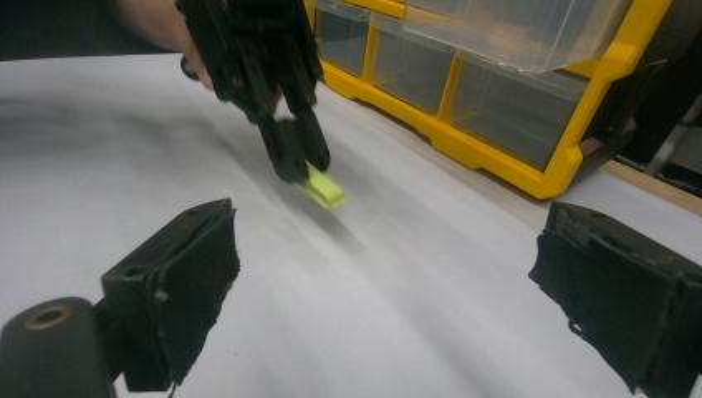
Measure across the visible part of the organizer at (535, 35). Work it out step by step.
Real size ≈ 11.6 cm
Edge pixels: (431, 36), (611, 36)
Size in pixels = 611 − 431 = 180 px
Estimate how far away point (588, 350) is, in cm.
19.8
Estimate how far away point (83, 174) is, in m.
0.275
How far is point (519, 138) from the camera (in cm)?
31.5
